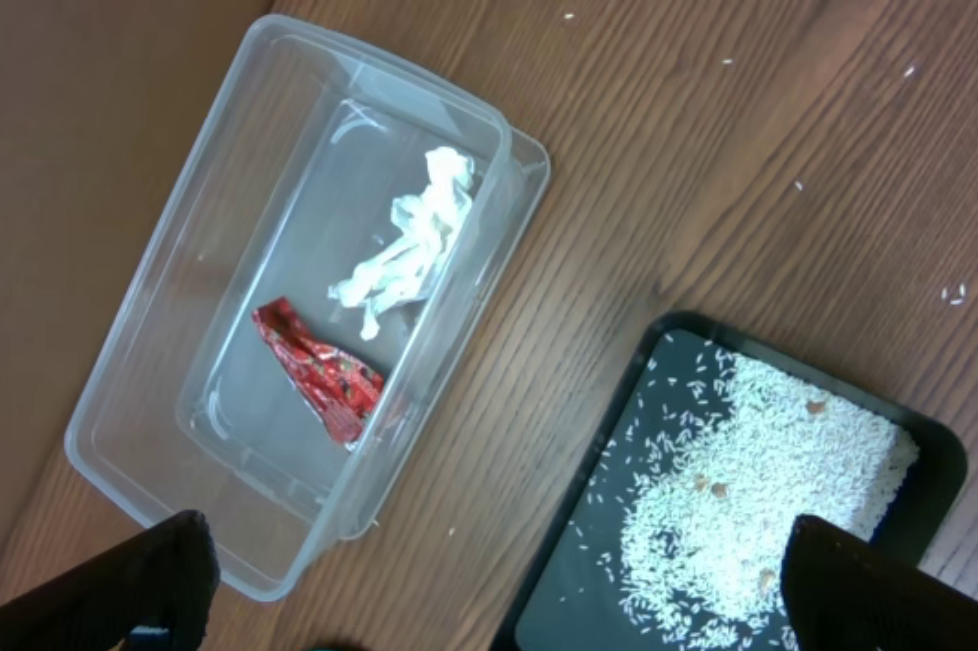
<question>is the gripper right of the black tray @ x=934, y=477
Write 1 for yes and 0 for no.</question>
<answer>0</answer>
<question>In the direction the gripper is pointing, how far off is the black tray? No need to be exact.</question>
<answer>Estimated 8 inches.</answer>
